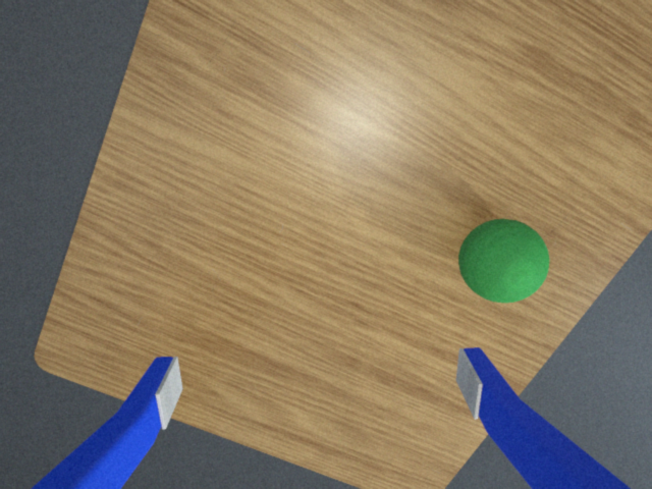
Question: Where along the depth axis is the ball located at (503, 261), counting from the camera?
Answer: I'd estimate 20.0 centimetres.

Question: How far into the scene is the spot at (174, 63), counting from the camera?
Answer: The camera is 20.6 centimetres from the spot at (174, 63).

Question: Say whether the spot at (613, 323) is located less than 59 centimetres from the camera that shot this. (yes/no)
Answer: Yes.

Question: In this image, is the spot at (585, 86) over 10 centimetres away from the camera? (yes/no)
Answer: Yes.

